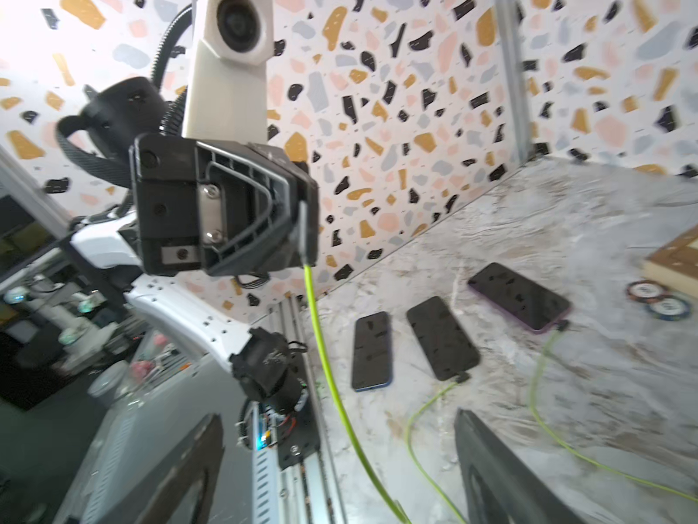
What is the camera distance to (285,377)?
480mm

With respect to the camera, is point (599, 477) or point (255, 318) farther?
point (255, 318)

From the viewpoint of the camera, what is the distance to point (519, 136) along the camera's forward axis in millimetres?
784

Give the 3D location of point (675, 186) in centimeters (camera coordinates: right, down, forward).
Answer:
(54.7, -11.8, 51.0)

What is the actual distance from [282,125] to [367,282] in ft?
1.241

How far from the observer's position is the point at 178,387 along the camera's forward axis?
2.337 feet

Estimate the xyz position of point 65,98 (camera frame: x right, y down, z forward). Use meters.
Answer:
(-0.520, -0.280, 0.518)

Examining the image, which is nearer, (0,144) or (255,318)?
(0,144)

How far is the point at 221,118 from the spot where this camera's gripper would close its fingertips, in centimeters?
15.4

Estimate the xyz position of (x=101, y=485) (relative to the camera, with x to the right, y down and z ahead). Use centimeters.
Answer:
(-50.2, 42.2, 58.0)

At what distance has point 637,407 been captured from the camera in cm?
32.1

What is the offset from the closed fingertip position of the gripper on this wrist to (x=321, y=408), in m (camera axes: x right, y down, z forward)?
(-0.045, 0.178, 0.395)

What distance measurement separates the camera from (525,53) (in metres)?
0.681

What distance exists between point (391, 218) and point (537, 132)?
418 mm

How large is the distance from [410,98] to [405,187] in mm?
192

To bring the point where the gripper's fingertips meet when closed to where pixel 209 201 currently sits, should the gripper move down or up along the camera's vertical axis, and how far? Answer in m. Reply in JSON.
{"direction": "up", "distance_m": 0.079}

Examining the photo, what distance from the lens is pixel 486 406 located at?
38.4 cm

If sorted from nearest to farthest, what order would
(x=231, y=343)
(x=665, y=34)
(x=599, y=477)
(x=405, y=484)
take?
(x=599, y=477)
(x=405, y=484)
(x=231, y=343)
(x=665, y=34)

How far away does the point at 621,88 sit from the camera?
55.4 cm

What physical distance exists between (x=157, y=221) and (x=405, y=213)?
705mm

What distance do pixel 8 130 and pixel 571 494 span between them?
0.959 metres

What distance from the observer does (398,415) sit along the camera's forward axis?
424 mm

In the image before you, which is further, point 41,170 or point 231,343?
point 41,170

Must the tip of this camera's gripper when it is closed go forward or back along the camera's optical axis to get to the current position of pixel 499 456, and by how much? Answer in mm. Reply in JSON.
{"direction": "back", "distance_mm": 21}

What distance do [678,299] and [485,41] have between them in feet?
1.991

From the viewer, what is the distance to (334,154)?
694 mm

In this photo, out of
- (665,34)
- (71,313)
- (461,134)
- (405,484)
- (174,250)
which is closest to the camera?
(174,250)
